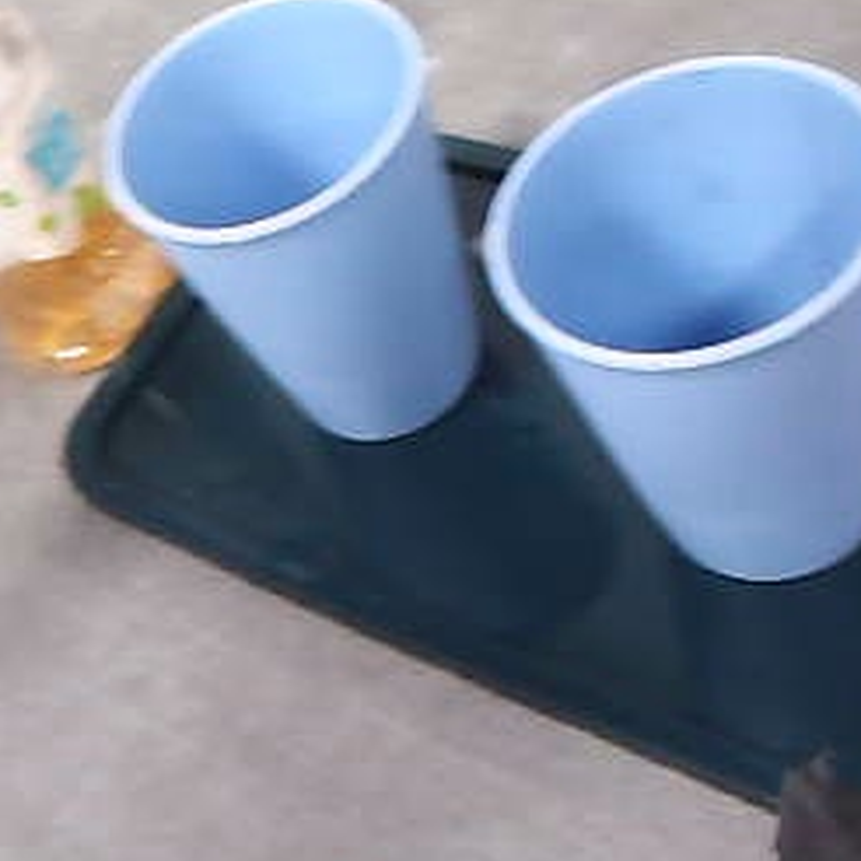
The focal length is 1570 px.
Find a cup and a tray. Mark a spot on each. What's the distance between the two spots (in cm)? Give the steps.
Cup: at (691, 236), depth ~ 37.5 cm
Tray: at (551, 596), depth ~ 40.7 cm
Offset in the image plane ~ 9.3 cm
Depth offset = 40.7 - 37.5 = 3.2 cm
Straight-line distance = sqrt(offset in the image plane**2 + depth offset**2) = sqrt(9.3**2 + 3.2**2) = 9.8 cm
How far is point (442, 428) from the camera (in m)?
0.45
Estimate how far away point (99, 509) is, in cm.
48.2
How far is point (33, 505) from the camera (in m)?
0.50
